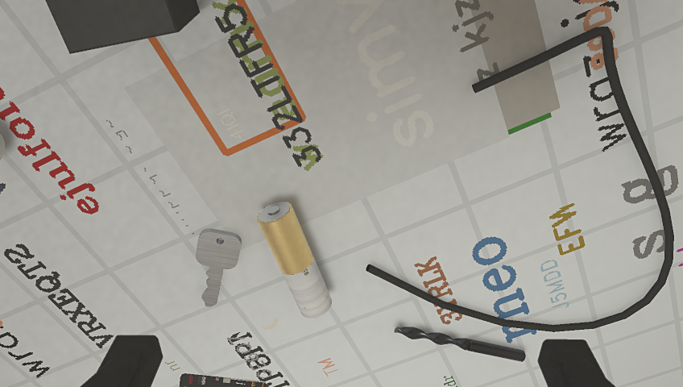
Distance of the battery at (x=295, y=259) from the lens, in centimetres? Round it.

24cm.

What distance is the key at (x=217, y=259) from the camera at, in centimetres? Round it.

26cm.

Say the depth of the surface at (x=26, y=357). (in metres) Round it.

0.29m.

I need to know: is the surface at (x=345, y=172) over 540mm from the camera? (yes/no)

No.

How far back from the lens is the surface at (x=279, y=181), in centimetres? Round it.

24cm.

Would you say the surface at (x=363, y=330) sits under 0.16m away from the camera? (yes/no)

No.

